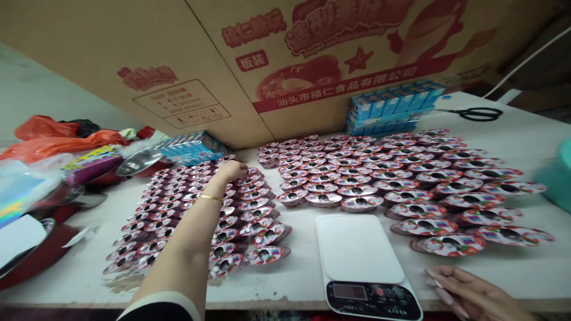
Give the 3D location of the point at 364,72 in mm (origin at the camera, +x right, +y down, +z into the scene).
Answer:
(216, -311, 371)

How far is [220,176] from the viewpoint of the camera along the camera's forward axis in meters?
0.366

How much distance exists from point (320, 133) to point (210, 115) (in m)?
0.442

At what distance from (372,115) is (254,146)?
1.663 feet

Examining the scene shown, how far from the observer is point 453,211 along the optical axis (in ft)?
0.992

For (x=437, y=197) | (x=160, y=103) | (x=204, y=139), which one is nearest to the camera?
(x=437, y=197)

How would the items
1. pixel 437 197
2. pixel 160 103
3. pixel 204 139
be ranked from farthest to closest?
pixel 204 139 → pixel 160 103 → pixel 437 197

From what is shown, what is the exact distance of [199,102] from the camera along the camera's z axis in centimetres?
43.3

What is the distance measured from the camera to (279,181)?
0.520 metres

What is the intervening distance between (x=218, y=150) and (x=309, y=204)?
46.7 cm

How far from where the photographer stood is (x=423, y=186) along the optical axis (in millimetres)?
349

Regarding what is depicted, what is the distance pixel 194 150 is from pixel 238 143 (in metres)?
0.181

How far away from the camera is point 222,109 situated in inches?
18.23

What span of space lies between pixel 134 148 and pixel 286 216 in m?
1.039

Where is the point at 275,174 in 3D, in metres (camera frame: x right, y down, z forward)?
(-0.032, 0.074, 0.548)

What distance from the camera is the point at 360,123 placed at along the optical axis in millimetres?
454

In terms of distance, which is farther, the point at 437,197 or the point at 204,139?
the point at 204,139

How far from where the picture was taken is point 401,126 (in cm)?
48.2

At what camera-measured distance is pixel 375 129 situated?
49.5cm

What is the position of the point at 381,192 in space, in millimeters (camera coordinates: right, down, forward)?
(252, 108, 360)

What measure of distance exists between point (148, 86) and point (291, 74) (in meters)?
0.381

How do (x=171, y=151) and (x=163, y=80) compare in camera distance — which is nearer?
(x=163, y=80)
